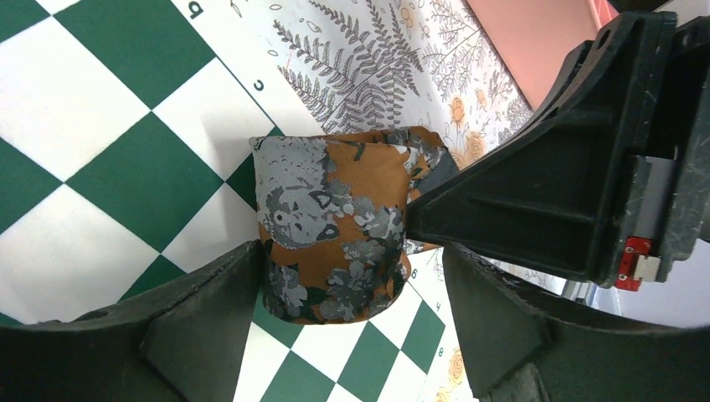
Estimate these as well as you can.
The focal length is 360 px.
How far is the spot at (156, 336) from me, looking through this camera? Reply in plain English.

The depth is 2.8 inches.

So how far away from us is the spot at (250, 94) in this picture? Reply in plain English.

The spot at (250, 94) sits about 6.2 inches away.

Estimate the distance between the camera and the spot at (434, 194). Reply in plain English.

Around 6.5 inches.

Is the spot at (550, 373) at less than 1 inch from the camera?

Nope

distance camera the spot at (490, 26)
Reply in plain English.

The depth is 12.2 inches.

